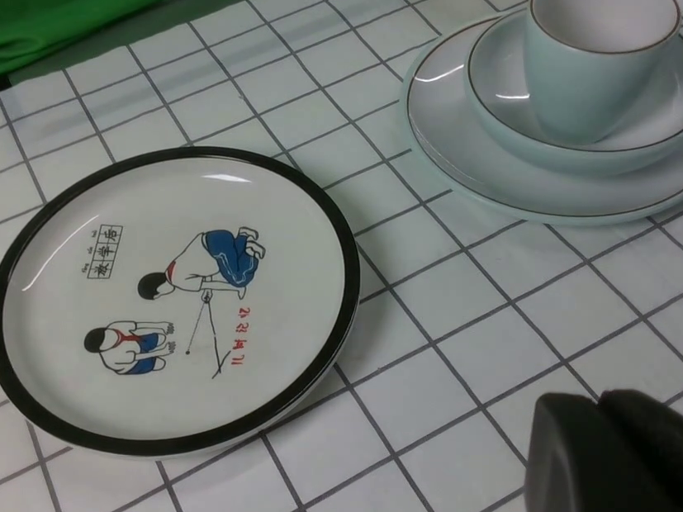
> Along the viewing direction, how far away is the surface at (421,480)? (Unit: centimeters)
The depth is 32.9 centimeters.
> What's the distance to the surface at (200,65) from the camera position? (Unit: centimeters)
I'd say 50.4 centimeters.
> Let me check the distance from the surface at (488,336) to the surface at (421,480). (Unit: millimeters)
About 82 millimeters.
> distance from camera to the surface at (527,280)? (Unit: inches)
15.4 inches or so.
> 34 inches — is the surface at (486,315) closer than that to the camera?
yes
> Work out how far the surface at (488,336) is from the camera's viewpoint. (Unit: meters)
The camera is 0.372 meters from the surface at (488,336).
